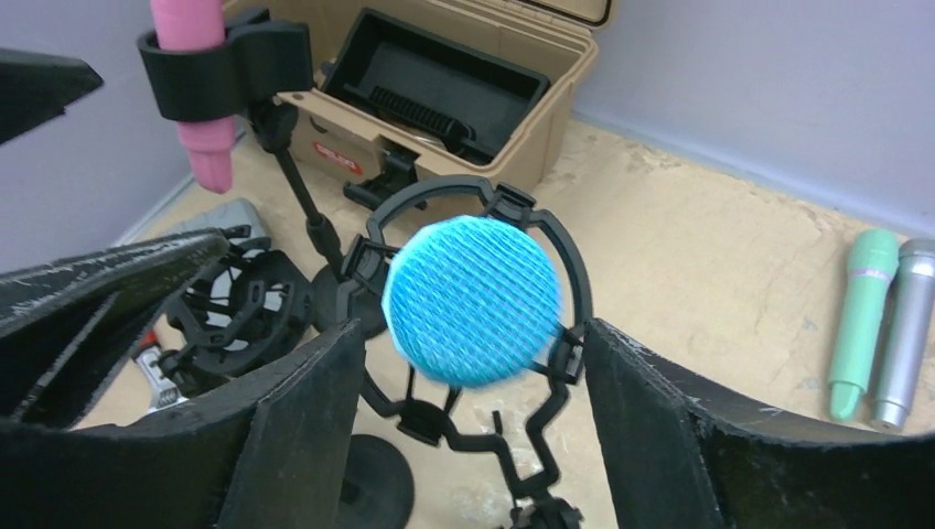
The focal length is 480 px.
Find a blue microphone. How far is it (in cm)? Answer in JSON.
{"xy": [472, 292], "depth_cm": 11.8}
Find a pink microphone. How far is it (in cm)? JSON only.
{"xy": [212, 143], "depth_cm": 29.0}
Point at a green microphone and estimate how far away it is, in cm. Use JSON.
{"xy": [874, 252], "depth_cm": 52.6}
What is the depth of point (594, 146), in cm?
66.9
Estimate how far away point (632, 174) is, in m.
0.64
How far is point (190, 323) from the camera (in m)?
0.31
